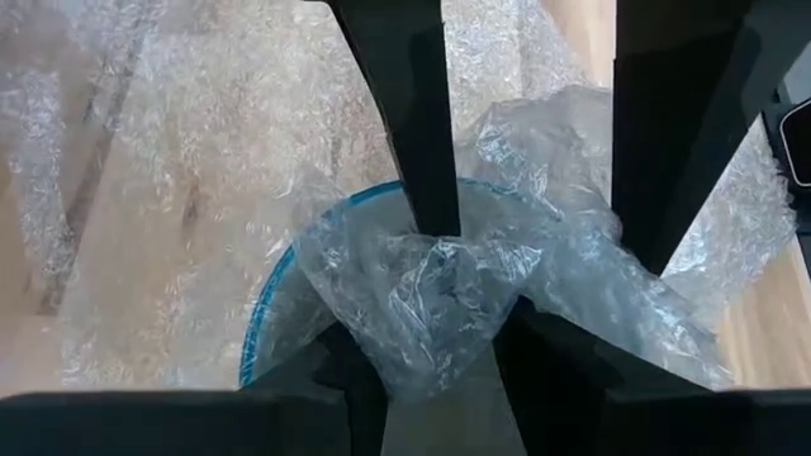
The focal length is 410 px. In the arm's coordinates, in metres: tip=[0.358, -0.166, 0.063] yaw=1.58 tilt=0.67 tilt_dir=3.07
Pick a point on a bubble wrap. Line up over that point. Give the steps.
Bubble wrap: pixel (184, 103)
Going straight down, the gripper lands at: (447, 303)
Gap right in the picture ~ -0.118 m
Gap up in the picture ~ 0.109 m
Picture right, in the arm's axes = (cos(yaw), sin(yaw)) = (cos(1.58), sin(1.58)) = (-0.009, 1.000)
Picture up, in the arm's axes = (-sin(yaw), cos(yaw)) = (-1.000, -0.009)
Move = gap right * picture right + gap up * picture up = -0.118 * (-0.009, 1.000) + 0.109 * (-1.000, -0.009) = (-0.108, -0.119) m
Target = tip + move = (0.358, -0.166) + (-0.108, -0.119) = (0.250, -0.285) m
Length of the move = sqrt((-0.108)**2 + (-0.119)**2) = 0.161 m
Lined up before the move (within 0.02 m)? 0.161 >= 0.02, so no
